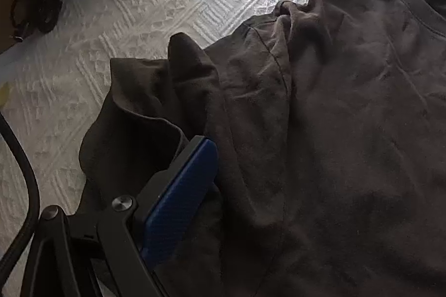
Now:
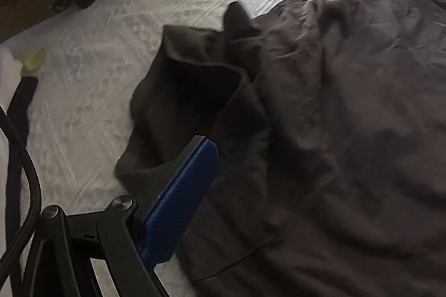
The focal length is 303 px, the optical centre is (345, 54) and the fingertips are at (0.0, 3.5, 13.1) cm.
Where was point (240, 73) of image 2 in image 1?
[180, 131]
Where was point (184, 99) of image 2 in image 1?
[134, 150]
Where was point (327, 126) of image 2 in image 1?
[296, 189]
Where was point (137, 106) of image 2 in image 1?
[85, 160]
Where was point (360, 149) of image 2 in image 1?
[336, 218]
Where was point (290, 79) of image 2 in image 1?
[250, 129]
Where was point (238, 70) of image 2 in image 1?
[177, 127]
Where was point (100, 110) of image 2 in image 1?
[56, 157]
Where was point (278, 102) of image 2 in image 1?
[232, 163]
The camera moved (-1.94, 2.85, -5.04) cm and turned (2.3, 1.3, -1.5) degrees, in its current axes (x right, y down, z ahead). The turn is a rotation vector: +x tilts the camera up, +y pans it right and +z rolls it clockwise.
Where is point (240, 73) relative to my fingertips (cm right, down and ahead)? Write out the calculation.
Match in image 1: (180, 131)
Lens distortion: too large to triangulate
Depth ≈ 17.0 cm
Right of the camera ≈ -6.1 cm
Down from the camera ≈ 1.1 cm
Offset = (right, down, depth) - fingertips = (-6.1, 1.1, 17.0) - (0.0, 3.5, 13.1) = (-6.1, -2.4, 3.9) cm
Between the fingers? no
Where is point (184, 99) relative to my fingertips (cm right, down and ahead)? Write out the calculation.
Match in image 1: (134, 150)
Lens distortion: too large to triangulate
Depth ≈ 18.3 cm
Right of the camera ≈ -10.9 cm
Down from the camera ≈ 3.0 cm
Offset = (right, down, depth) - fingertips = (-10.9, 3.0, 18.3) - (0.0, 3.5, 13.1) = (-10.9, -0.5, 5.2) cm
Between the fingers? no
